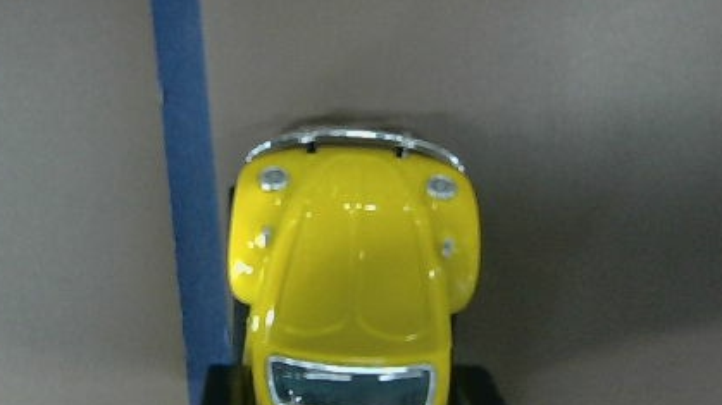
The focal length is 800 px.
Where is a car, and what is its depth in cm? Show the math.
Position in the image: (354, 223)
Edge pixels: (243, 332), (452, 332)
Apparent span = 452 − 243 = 209 px
Physical span ≈ 3.6 cm
Depth = focal length × physical span ÷ apparent span = 800 × 3.6 ÷ 209 = 13.8 cm
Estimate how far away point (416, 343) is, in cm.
13.6
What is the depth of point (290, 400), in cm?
13.6
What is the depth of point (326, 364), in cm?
13.6
